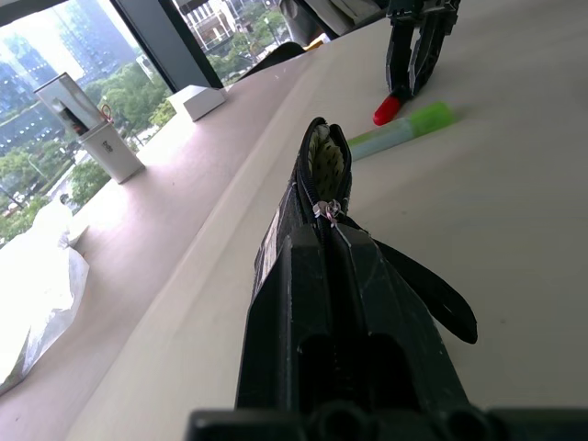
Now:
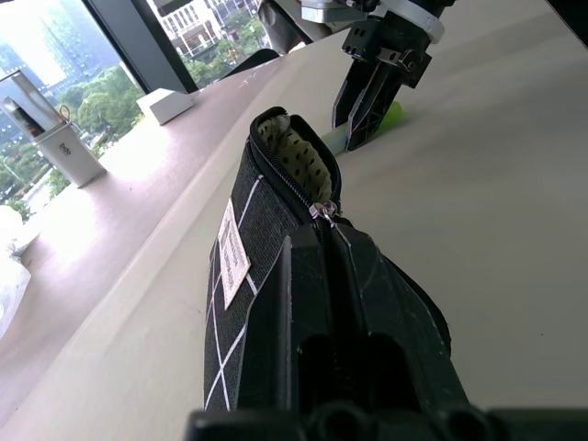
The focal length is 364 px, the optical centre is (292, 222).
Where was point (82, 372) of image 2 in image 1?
[157, 353]
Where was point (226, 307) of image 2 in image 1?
hidden
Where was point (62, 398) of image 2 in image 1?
[142, 375]
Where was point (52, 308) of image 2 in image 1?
[115, 296]
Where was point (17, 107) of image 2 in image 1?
[64, 107]
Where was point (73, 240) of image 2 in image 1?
[122, 233]
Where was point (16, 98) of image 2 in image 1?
[64, 99]
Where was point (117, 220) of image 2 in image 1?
[164, 213]
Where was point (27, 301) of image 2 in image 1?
[88, 290]
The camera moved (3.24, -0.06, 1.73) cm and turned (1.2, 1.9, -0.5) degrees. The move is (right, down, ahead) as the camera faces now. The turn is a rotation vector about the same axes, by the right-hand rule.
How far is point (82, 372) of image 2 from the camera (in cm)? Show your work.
Same point in image 1: (157, 353)
Lens distortion: small
Corrected for the turn = (157, 353) rotated by (-1.2, -1.9, 0.5) degrees = (141, 362)
Disparity in x = 141 − 82 = 59 px
Pixels from centre = 141 − 292 = -151 px
Depth = (focal length × move right − pixels from centre × move ahead) / disparity = (364 × 3.24 − (-151) × 1.73) / 59 = (1179.36 − (-261.23)) / 59 = 1440.59 / 59 = 24.4 cm
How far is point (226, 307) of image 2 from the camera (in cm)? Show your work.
Same point in image 1: hidden, so can't triangulate
Depth by eye ≈ 15.8 cm
